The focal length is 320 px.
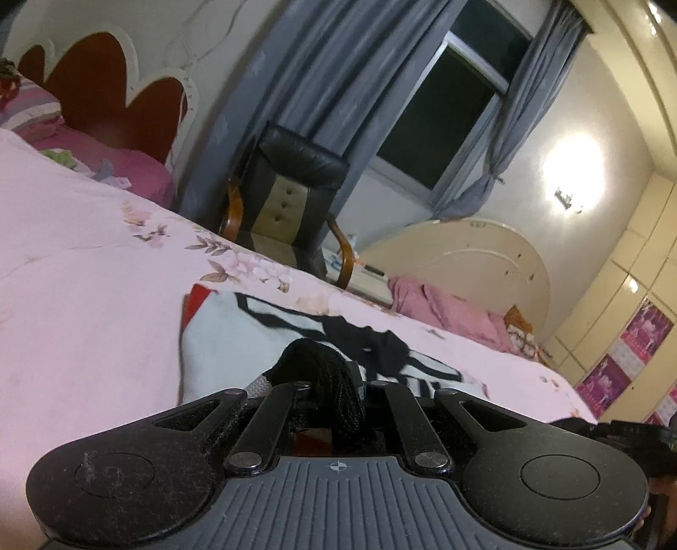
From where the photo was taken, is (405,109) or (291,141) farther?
(405,109)

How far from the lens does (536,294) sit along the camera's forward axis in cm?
228.8

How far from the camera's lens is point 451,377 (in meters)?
0.505

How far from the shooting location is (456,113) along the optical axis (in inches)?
63.00

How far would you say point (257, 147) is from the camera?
4.023 ft

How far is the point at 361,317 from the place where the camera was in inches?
19.86

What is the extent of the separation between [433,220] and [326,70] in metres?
1.077

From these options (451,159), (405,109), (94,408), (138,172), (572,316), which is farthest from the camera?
(572,316)

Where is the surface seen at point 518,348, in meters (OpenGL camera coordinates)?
(1.352, -0.395, -2.090)

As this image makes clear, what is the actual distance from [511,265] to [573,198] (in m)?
0.810

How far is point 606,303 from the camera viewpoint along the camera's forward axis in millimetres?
2233

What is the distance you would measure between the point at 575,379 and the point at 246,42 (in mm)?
3598

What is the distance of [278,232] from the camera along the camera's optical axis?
1.422 m

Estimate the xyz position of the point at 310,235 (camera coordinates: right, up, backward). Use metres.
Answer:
(-0.137, 0.294, -1.512)

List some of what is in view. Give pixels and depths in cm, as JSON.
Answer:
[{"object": "black chair", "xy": [292, 199], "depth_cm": 138.3}]

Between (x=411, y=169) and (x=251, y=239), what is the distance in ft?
3.492

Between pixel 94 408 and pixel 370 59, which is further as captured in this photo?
pixel 370 59

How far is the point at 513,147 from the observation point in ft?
5.137
